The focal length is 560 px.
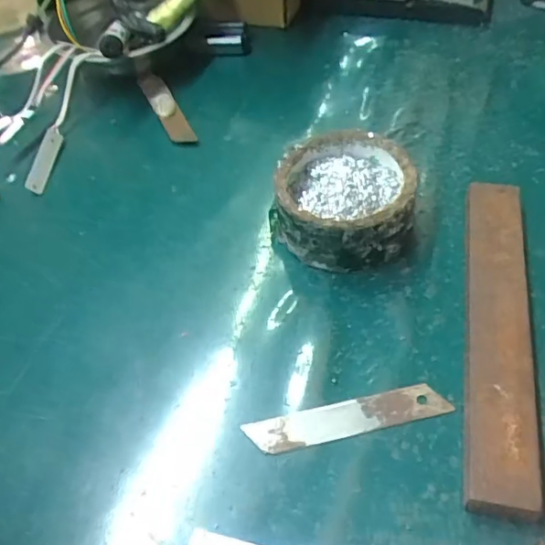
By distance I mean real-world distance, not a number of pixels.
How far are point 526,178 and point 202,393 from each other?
0.255 m

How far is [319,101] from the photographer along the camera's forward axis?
45.0 centimetres

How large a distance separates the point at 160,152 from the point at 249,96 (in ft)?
0.308

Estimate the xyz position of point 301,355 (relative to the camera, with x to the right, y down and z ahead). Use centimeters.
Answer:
(1.6, 4.5, 30.3)

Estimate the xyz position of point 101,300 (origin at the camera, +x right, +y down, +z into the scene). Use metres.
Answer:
(-0.102, 0.017, 0.334)

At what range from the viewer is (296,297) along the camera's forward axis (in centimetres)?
32.5

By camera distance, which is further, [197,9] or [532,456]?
[197,9]

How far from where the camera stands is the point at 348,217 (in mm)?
329

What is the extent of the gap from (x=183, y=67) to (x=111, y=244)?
0.188 m

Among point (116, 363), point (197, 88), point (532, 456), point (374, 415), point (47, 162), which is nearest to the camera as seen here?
point (532, 456)

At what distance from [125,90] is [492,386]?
369 millimetres

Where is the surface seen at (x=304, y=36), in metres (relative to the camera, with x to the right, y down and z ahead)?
(0.030, -0.216, 0.512)

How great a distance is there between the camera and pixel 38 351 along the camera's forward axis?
1.024 ft

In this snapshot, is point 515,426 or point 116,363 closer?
point 515,426

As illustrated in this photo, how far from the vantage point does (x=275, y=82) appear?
0.477 metres

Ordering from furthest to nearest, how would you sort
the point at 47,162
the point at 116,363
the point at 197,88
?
the point at 197,88 > the point at 47,162 > the point at 116,363

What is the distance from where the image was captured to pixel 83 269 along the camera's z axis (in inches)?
13.82

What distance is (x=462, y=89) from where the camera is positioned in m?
0.441

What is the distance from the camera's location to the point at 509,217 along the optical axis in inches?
13.07

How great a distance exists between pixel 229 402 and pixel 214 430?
0.016m

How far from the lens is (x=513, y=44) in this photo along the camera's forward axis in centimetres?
46.6

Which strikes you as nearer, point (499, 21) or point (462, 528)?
point (462, 528)

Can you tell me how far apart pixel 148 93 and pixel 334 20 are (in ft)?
0.623
